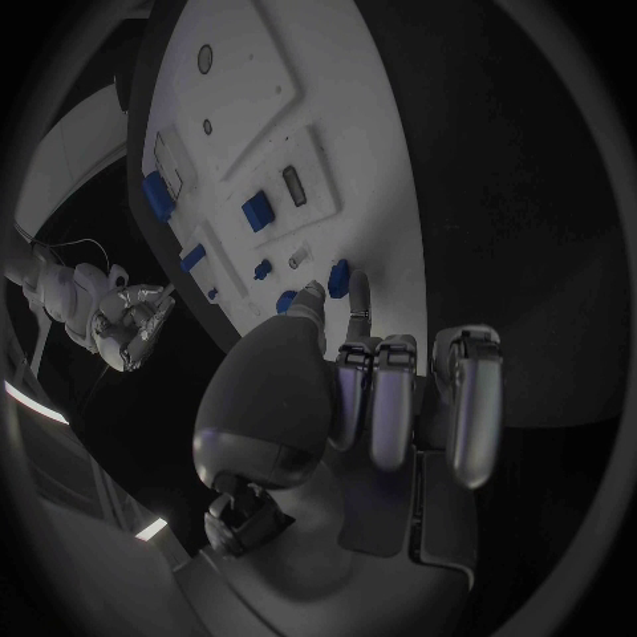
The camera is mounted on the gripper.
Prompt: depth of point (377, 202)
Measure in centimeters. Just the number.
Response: 10.7

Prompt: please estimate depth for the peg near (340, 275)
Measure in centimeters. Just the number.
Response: 14.0

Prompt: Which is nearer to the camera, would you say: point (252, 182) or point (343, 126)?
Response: point (343, 126)

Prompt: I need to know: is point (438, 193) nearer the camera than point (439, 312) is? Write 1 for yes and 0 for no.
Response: 1

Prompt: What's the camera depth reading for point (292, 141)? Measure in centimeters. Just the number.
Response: 9.5

